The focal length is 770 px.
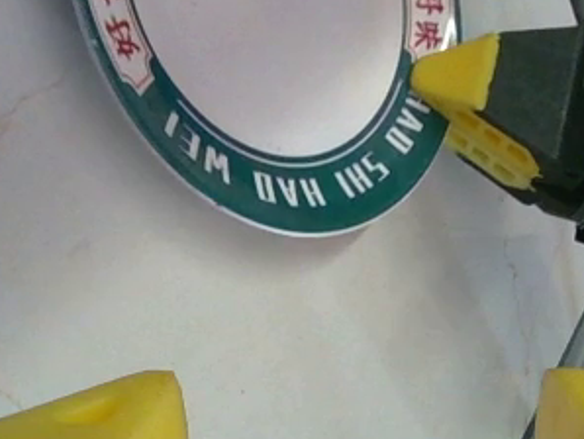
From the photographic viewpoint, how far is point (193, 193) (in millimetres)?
246

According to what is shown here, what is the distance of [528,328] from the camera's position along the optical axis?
1.370ft

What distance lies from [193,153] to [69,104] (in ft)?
0.124

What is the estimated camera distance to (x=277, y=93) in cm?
26.8

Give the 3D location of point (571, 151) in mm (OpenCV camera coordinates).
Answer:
(103, -25, 276)

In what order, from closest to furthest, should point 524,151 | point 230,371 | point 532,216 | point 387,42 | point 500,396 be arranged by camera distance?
point 230,371 < point 524,151 < point 387,42 < point 500,396 < point 532,216

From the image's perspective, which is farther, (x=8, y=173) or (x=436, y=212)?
(x=436, y=212)

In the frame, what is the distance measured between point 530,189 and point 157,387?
0.247 m

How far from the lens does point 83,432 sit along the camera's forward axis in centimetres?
8.0

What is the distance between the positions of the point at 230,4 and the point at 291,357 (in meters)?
0.123

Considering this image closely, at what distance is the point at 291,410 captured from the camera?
27.7 cm

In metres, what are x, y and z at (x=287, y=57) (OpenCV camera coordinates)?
(-0.002, -0.058, 0.273)

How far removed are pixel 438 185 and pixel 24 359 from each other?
20.8 cm

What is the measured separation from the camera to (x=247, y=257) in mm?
263

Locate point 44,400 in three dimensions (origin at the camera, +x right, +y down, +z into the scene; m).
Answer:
(-0.063, 0.046, 0.209)

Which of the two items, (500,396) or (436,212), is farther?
(500,396)

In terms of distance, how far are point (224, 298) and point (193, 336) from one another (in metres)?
0.017

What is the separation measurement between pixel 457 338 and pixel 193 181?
185mm

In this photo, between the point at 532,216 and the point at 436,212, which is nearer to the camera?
the point at 436,212

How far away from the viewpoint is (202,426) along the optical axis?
0.248 meters

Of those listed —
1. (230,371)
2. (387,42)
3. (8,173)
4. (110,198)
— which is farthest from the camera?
(387,42)

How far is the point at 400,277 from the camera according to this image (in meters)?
0.330

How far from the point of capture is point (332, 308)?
29.6 cm
